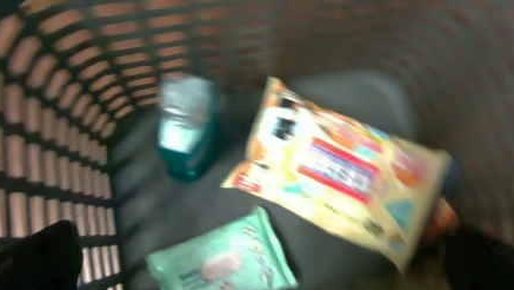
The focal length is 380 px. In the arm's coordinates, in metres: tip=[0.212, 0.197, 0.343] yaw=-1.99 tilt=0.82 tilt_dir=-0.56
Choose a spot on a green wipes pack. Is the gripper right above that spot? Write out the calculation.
Green wipes pack: pixel (217, 268)
Going straight down, the gripper lands at: (210, 249)
Error right in the picture: about 0.008 m
Error up in the picture: about -0.017 m
Picture right, in the arm's axes = (cos(yaw), sin(yaw)) = (cos(-1.99), sin(-1.99)) = (-0.407, -0.913)
Picture up, in the arm's axes = (-sin(yaw), cos(yaw)) = (0.913, -0.407)
Move = error right * picture right + error up * picture up = 0.008 * (-0.407, -0.913) + (-0.017) * (0.913, -0.407) = (-0.019, 0.000) m
Target = tip + move = (0.212, 0.197) + (-0.019, 0.000) = (0.193, 0.197) m
Length of the move = sqrt((-0.019)^2 + 0.000^2) = 0.019 m
Lined up (within 0.02 m)? 0.019 < 0.02, so yes
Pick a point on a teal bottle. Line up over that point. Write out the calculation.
Teal bottle: pixel (189, 126)
Going straight down, the gripper lands at: (210, 249)
Error right in the picture: about -0.024 m
Error up in the picture: about 0.087 m
Picture right, in the arm's axes = (cos(yaw), sin(yaw)) = (cos(-1.99), sin(-1.99)) = (-0.407, -0.913)
Picture up, in the arm's axes = (-sin(yaw), cos(yaw)) = (0.913, -0.407)
Move = error right * picture right + error up * picture up = -0.024 * (-0.407, -0.913) + 0.087 * (0.913, -0.407) = (0.089, -0.013) m
Target = tip + move = (0.212, 0.197) + (0.089, -0.013) = (0.301, 0.184) m
Length of the move = sqrt(0.089^2 + (-0.013)^2) = 0.090 m
Lined up before the move (within 0.02 m)? 0.090 >= 0.02, so no
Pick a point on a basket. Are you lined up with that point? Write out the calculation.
Basket: pixel (11, 73)
Going straight down, the gripper lands at: (210, 249)
Error right in the picture: about -0.137 m
Error up in the picture: about 0.102 m
Picture right, in the arm's axes = (cos(yaw), sin(yaw)) = (cos(-1.99), sin(-1.99)) = (-0.407, -0.913)
Picture up, in the arm's axes = (-sin(yaw), cos(yaw)) = (0.913, -0.407)
Move = error right * picture right + error up * picture up = -0.137 * (-0.407, -0.913) + 0.102 * (0.913, -0.407) = (0.149, 0.084) m
Target = tip + move = (0.212, 0.197) + (0.149, 0.084) = (0.361, 0.281) m
Length of the move = sqrt(0.149^2 + 0.084^2) = 0.171 m
Lined up (within 0.02 m)? 0.171 >= 0.02, so no
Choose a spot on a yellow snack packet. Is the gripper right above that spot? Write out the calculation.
Yellow snack packet: pixel (339, 179)
Going straight down, the gripper lands at: (210, 249)
Error right in the picture: about 0.128 m
Error up in the picture: about 0.069 m
Picture right, in the arm's axes = (cos(yaw), sin(yaw)) = (cos(-1.99), sin(-1.99)) = (-0.407, -0.913)
Picture up, in the arm's axes = (-sin(yaw), cos(yaw)) = (0.913, -0.407)
Move = error right * picture right + error up * picture up = 0.128 * (-0.407, -0.913) + 0.069 * (0.913, -0.407) = (0.011, -0.145) m
Target = tip + move = (0.212, 0.197) + (0.011, -0.145) = (0.223, 0.052) m
Length of the move = sqrt(0.011^2 + (-0.145)^2) = 0.145 m
Lined up (within 0.02 m)? 0.145 >= 0.02, so no
